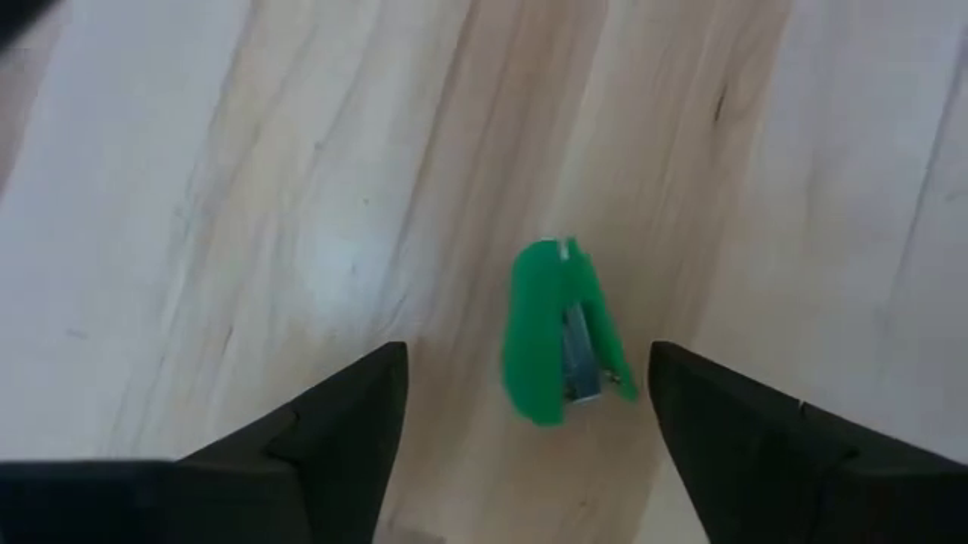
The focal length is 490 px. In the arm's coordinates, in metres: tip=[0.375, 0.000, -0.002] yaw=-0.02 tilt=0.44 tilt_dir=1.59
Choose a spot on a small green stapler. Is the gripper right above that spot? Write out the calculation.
Small green stapler: pixel (560, 333)
Going straight down, the gripper lands at: (532, 361)
Offset right in the image ≈ 0.005 m
Offset up in the image ≈ 0.007 m
Image right, in the arm's axes = (cos(yaw), sin(yaw)) = (cos(-0.02), sin(-0.02)) = (1.000, -0.020)
Image up, in the arm's axes = (-sin(yaw), cos(yaw)) = (0.020, 1.000)
Move = offset right × image right + offset up × image up = 0.005 × (1.000, -0.020) + 0.007 × (0.020, 1.000) = (0.005, 0.007) m
Target = tip + move = (0.375, 0.000) + (0.005, 0.007) = (0.380, 0.007) m
Distance to move = √(0.005² + 0.007²) = 0.009 m
Lined up (within 0.02 m)? 0.009 < 0.02, so yes
